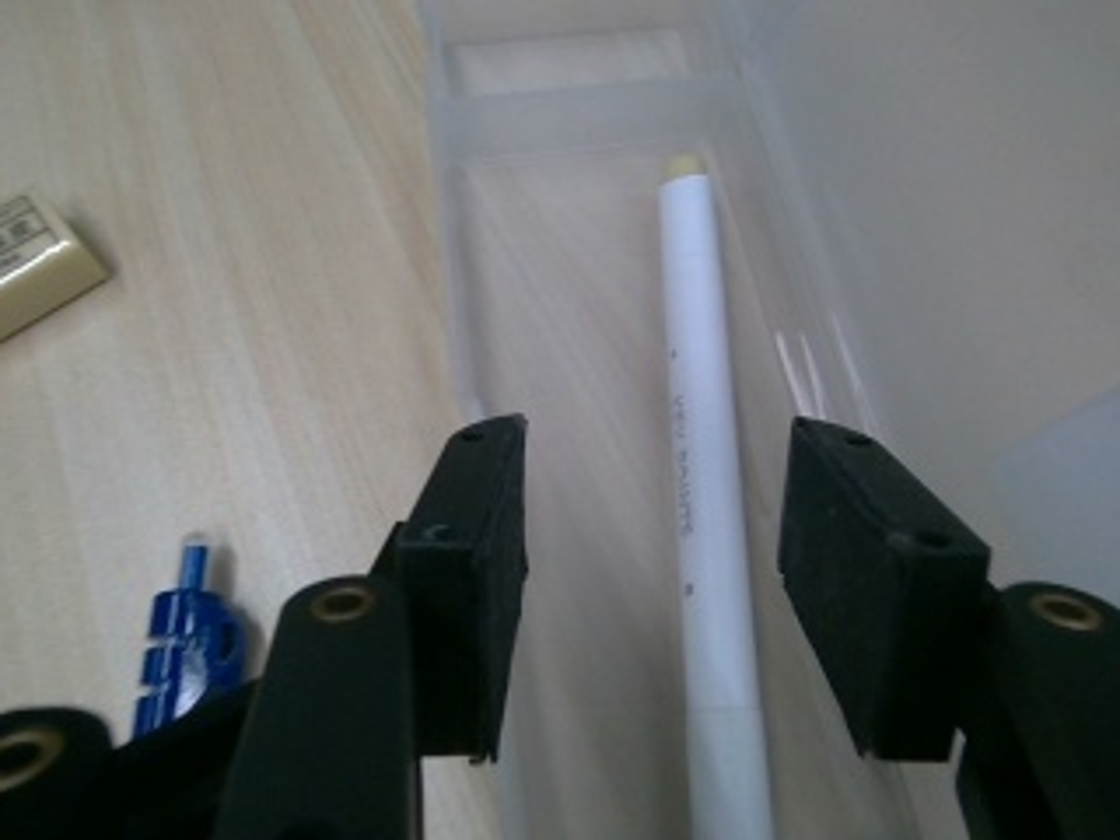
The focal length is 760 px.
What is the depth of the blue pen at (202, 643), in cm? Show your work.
True size ≈ 1.6 cm
Edges: (147, 635), (244, 650)
Size in pixels = sqrt((244 - 147)^2 + (650 - 635)^2) = 98 px
Distance from the camera = focal length * true size / size in pixels = 760 * 1.6 / 98 = 12.4 cm
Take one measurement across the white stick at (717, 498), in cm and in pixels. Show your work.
True size ≈ 1.2 cm
Edges: (678, 502), (741, 497)
Size in pixels = sqrt((741 - 678)^2 + (502 - 497)^2) = 63 px
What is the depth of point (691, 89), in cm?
18.9
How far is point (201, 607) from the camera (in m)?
0.13
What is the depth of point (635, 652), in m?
0.14
